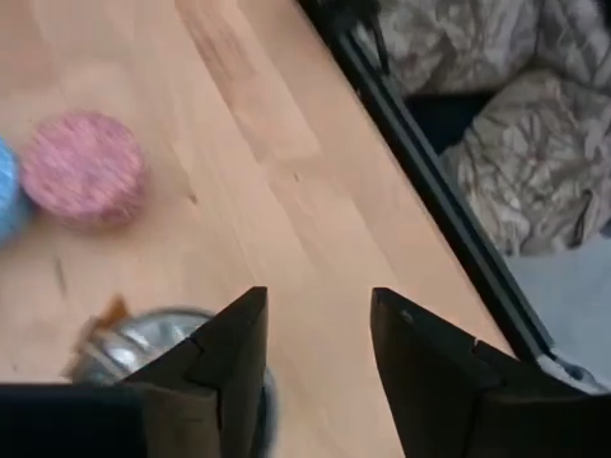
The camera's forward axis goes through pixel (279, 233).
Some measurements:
With axes x right, y down, z forward, give the vector in inches that goes from the camera to the glittery pink disc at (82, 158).
-4.1, -1.6, 8.5
